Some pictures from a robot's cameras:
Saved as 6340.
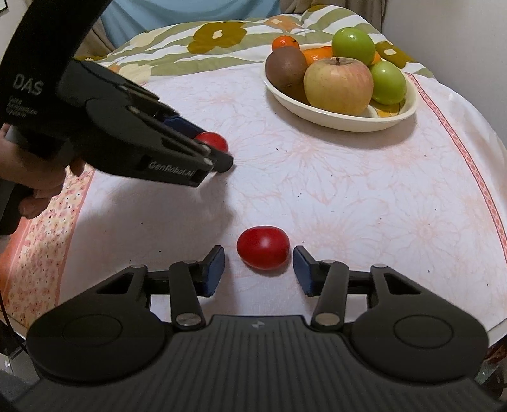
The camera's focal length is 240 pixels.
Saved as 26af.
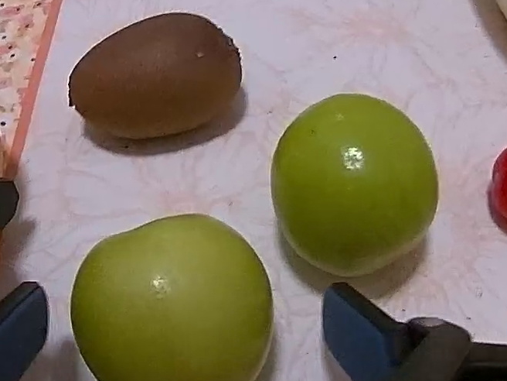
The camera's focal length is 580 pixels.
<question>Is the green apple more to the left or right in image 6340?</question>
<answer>right</answer>
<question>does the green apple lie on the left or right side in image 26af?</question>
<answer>left</answer>
